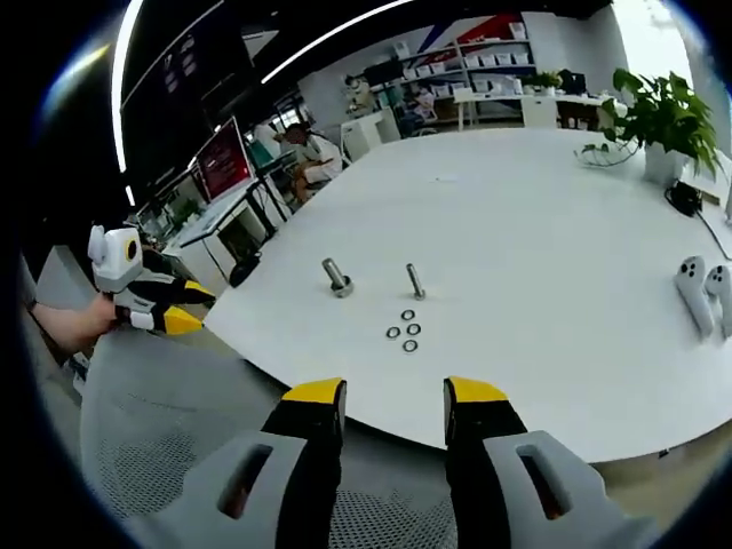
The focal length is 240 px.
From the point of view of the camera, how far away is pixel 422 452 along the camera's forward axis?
0.195 meters

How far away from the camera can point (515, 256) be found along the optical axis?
33.5cm

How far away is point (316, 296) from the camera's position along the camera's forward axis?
427 millimetres

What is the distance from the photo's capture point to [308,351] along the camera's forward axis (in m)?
0.339

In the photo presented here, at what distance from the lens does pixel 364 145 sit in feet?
11.273

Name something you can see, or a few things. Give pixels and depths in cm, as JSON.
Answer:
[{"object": "upright stud", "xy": [415, 283], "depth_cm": 32.6}]

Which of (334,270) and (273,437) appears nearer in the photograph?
(273,437)

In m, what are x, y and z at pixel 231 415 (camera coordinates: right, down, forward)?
(-0.250, 0.230, 0.288)

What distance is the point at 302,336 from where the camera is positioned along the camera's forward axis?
14.37 inches

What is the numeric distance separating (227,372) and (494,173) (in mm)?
772

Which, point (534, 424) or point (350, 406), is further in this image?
point (350, 406)

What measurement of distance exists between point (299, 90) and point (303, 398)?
6.611m

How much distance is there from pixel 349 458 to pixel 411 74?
6145 millimetres

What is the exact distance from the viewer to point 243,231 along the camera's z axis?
2167mm

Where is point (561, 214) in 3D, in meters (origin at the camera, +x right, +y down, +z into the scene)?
(0.338, -0.117, 0.365)

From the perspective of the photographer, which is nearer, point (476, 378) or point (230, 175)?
point (476, 378)

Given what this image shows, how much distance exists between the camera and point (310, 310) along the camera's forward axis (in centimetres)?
40.5

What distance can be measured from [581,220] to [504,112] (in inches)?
200.93
